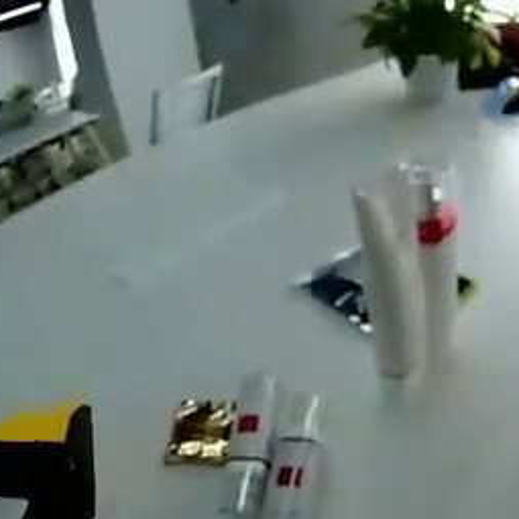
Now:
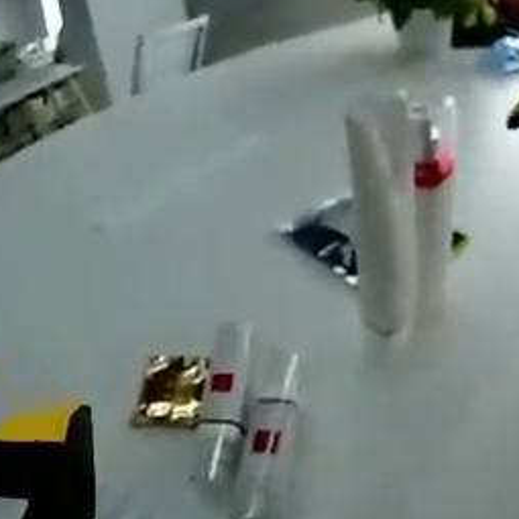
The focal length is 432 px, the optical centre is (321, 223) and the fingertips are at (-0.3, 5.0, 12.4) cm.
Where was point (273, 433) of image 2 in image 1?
[296, 469]
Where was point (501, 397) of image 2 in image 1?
[511, 436]
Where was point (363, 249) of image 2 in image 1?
[375, 301]
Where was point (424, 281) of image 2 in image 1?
[432, 330]
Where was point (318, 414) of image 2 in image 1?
[338, 455]
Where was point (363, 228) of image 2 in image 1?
[374, 282]
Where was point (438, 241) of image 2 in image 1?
[444, 293]
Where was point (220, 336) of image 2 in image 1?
[245, 385]
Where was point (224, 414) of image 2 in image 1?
[251, 451]
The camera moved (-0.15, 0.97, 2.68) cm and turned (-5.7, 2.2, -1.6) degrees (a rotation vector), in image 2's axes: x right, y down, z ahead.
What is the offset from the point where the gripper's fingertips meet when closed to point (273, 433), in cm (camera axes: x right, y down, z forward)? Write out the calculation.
Match in image 1: (296, 469)
Lens distortion: too large to triangulate
Estimated depth ≈ 22.6 cm
Right of the camera ≈ -2.7 cm
Down from the camera ≈ 12.0 cm
Offset = (right, down, depth) − fingertips = (-2.7, 12.0, 22.6) − (-0.3, 5.0, 12.4) = (-2.4, 7.0, 10.2) cm
Between the fingers? no
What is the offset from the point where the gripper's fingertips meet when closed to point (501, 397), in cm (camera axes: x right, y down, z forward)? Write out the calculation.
Match in image 1: (511, 436)
Lens distortion: too large to triangulate
Estimated depth ≈ 25.4 cm
Right of the camera ≈ 12.1 cm
Down from the camera ≈ 11.6 cm
Offset = (right, down, depth) − fingertips = (12.1, 11.6, 25.4) − (-0.3, 5.0, 12.4) = (12.4, 6.6, 13.0) cm
Between the fingers? no
